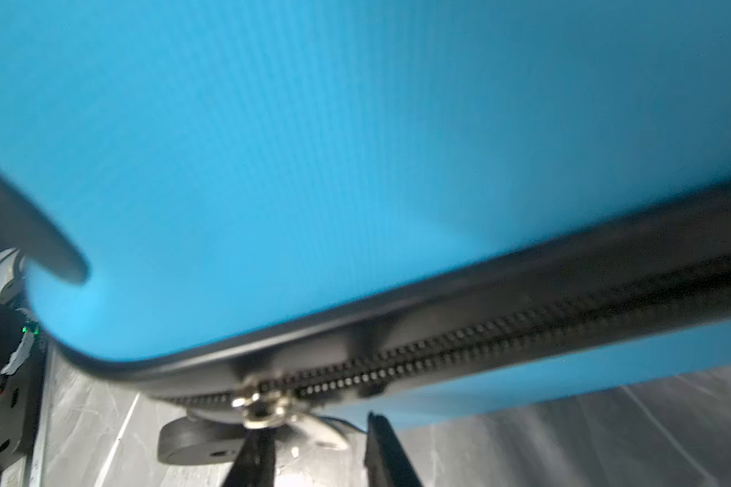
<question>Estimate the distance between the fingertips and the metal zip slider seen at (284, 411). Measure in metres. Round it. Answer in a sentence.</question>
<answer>Measured at the fingertips, my distance to the metal zip slider seen at (284, 411) is 0.02 metres.</answer>
